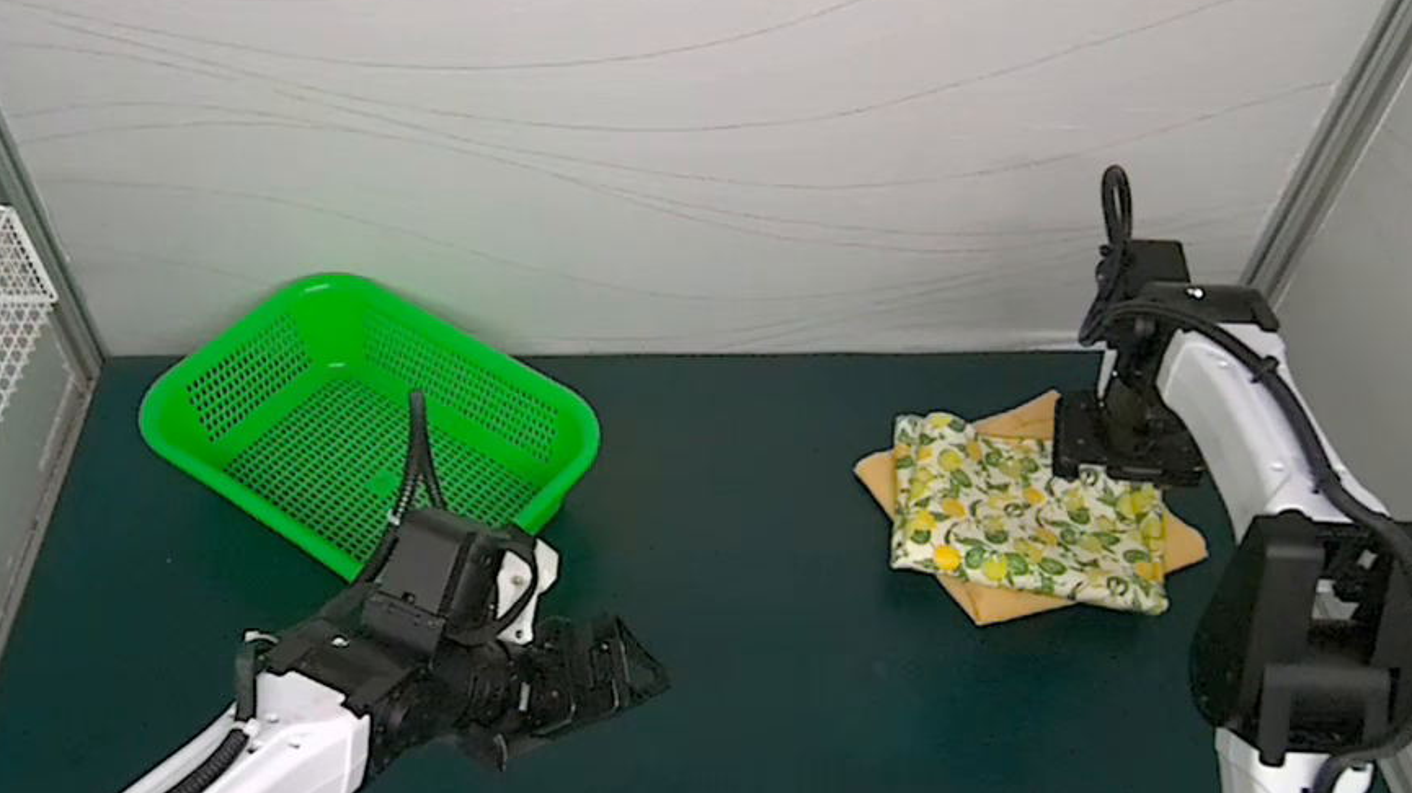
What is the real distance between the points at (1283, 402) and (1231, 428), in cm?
3.9
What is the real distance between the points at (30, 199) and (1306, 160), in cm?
117.5
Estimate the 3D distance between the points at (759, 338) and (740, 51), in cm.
32.8
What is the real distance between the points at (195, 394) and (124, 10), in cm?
33.3
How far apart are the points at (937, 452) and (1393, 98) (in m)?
0.485
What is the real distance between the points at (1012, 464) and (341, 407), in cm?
65.1
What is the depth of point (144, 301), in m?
1.205
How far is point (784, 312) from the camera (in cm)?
127.4
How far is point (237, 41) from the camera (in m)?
0.999
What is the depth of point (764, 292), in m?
1.221
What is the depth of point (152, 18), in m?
0.974
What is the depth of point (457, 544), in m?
0.665
